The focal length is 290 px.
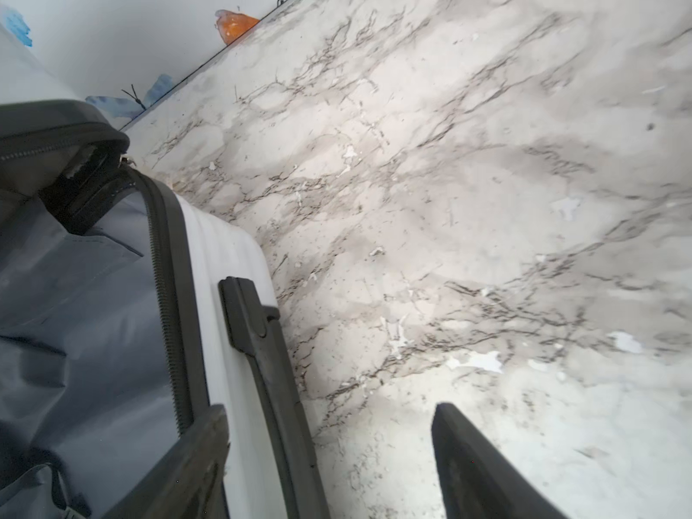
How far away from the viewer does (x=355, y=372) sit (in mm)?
227

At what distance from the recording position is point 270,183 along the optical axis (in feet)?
0.946

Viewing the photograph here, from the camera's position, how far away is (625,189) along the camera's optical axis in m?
0.188

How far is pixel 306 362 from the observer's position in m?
0.242

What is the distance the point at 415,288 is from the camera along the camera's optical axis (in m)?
0.222

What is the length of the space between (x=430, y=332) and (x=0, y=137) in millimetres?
253

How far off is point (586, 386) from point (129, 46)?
577 millimetres

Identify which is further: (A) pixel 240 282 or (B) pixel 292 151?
(B) pixel 292 151

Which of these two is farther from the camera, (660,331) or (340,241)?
(340,241)

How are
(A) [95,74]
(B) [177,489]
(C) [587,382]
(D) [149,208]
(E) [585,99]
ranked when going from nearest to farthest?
1. (B) [177,489]
2. (D) [149,208]
3. (C) [587,382]
4. (E) [585,99]
5. (A) [95,74]

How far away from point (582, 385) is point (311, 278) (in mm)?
189

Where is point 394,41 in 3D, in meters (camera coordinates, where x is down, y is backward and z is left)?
(-0.181, -0.263, -0.042)

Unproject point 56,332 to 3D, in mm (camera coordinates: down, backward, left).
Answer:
(68, -264, 288)

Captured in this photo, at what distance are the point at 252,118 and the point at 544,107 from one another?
26.4 cm

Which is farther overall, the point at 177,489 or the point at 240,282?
the point at 240,282

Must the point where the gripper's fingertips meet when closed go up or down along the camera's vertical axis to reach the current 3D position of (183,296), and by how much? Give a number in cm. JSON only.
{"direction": "up", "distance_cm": 3.2}

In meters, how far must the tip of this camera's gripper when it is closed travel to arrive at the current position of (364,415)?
0.139

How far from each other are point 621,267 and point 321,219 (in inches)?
7.92

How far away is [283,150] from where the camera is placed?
290 mm

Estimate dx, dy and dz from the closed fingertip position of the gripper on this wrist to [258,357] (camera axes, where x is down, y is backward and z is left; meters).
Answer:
(0.004, -0.074, 0.045)

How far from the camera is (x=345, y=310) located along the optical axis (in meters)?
0.238

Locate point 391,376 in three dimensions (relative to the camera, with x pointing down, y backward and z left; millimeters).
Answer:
(80, -217, -32)

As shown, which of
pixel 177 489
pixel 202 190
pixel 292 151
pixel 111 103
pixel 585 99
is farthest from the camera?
pixel 111 103

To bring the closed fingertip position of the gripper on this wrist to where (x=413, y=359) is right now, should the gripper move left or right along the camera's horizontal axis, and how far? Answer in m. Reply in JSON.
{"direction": "right", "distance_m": 0.055}

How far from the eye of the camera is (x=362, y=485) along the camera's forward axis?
212 mm

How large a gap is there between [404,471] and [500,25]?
312 millimetres

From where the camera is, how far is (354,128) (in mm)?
264
